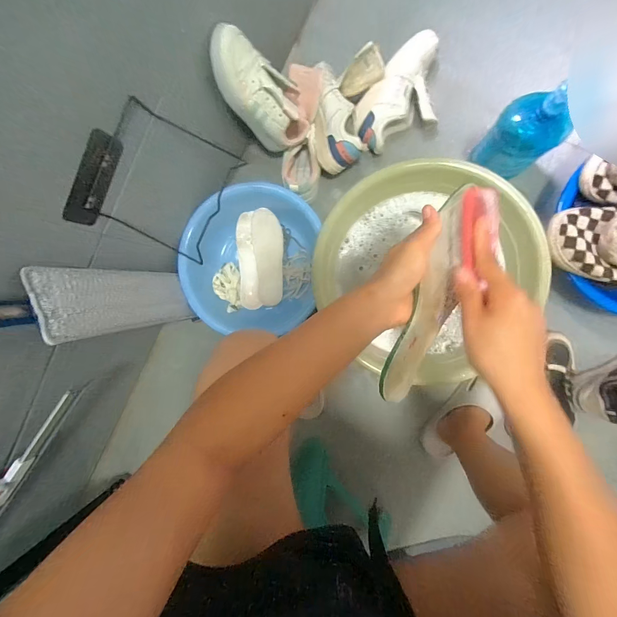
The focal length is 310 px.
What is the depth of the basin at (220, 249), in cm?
72.8
